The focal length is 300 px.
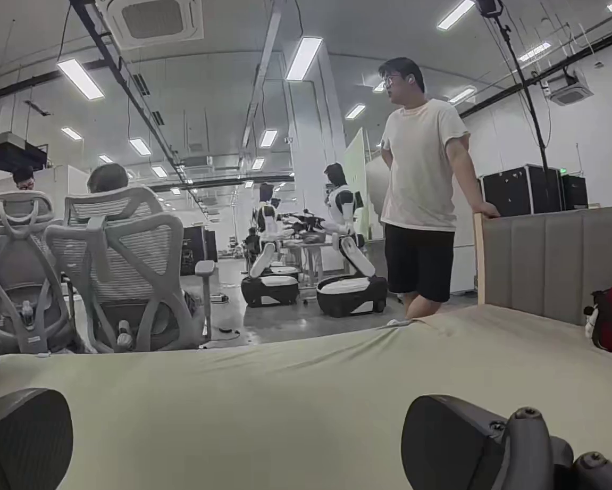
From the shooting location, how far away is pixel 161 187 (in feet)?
23.562

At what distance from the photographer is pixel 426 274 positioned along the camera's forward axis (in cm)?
150.1

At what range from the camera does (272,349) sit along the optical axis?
90.1 cm

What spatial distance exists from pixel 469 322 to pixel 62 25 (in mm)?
5923

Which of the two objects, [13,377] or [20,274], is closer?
[13,377]

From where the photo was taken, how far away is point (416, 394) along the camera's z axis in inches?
22.49

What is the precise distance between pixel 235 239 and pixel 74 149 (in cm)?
491.9

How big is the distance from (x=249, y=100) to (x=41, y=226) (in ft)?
22.776

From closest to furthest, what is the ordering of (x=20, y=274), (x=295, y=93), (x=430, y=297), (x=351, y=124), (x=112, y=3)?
(x=20, y=274)
(x=430, y=297)
(x=112, y=3)
(x=295, y=93)
(x=351, y=124)

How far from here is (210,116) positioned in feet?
23.637

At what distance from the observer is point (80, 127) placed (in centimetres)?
568.1

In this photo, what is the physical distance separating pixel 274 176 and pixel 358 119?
256.6 cm

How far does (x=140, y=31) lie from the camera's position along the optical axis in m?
2.387

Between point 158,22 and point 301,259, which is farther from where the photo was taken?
point 301,259

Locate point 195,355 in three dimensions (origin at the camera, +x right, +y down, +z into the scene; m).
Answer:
(-0.330, 0.344, 0.845)

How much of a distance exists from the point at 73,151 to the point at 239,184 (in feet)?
14.773

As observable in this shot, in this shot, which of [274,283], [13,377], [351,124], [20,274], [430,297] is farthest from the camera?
[351,124]

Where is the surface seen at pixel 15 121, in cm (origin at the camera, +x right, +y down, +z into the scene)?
(-624.0, -293.4, 416.1)

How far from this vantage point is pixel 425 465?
80mm

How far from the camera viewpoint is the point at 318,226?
294.2 centimetres

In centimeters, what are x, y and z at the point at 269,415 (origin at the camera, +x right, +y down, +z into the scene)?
(-5.7, 33.3, 52.8)

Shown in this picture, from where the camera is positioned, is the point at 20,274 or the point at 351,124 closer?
the point at 20,274

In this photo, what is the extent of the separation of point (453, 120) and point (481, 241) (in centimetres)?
56.3
